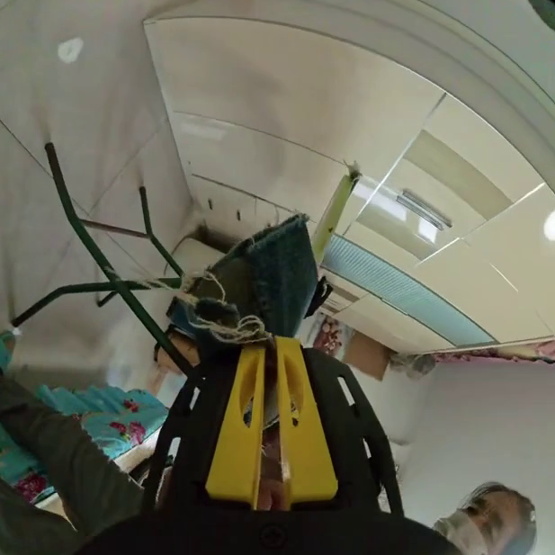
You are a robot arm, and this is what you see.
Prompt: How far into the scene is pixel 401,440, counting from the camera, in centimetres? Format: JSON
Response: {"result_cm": 263.7}

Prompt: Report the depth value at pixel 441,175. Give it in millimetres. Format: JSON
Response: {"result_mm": 747}

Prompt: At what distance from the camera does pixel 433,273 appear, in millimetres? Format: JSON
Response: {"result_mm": 1236}

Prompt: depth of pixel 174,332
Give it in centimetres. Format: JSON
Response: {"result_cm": 221.8}

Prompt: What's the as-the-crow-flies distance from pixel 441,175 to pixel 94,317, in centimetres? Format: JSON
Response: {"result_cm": 164.7}

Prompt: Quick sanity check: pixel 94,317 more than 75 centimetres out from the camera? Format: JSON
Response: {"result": true}

